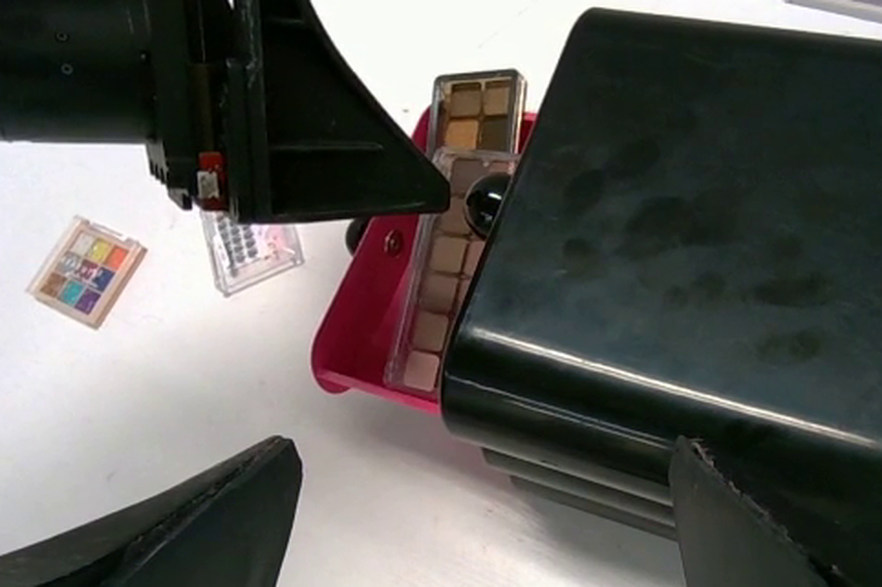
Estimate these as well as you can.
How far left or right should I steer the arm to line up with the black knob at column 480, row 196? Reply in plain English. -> About 0.9 cm left, I think.
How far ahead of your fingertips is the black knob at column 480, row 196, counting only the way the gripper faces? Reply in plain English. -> About 17.0 cm.
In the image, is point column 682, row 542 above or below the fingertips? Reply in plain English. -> Point column 682, row 542 appears below the fingertips in the image.
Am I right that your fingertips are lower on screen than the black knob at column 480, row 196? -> Yes.
